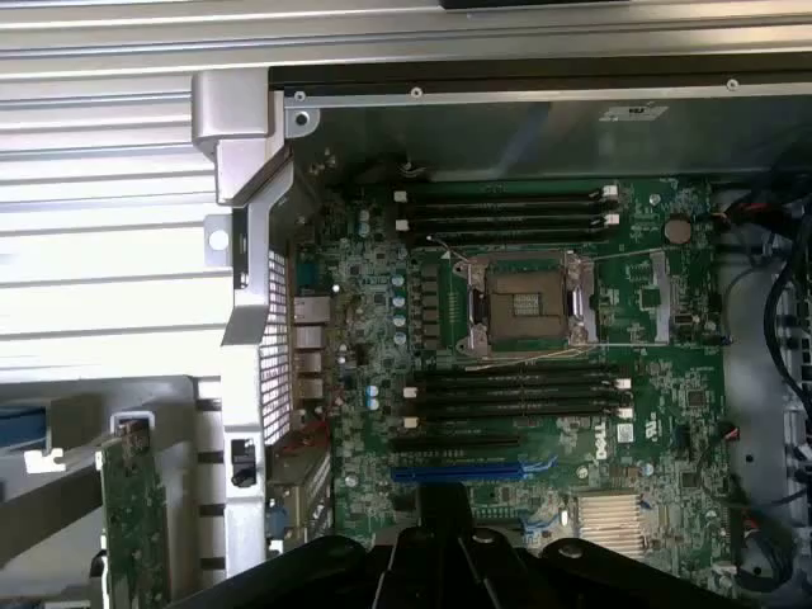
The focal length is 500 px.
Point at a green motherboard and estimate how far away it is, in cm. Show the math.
Pixel: (454, 348)
Endpoints: (324, 393), (723, 385)
Span in pixels = sqrt((723 - 324)^2 + (393 - 385)^2) = 399 px
Real span: about 29.0 cm
Distance from the camera = focal length * real span / span in pixels = 500 * 29.0 / 399 = 36.3 cm
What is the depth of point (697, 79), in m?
0.215
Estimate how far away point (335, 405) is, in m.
0.354
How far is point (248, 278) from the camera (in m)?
0.225
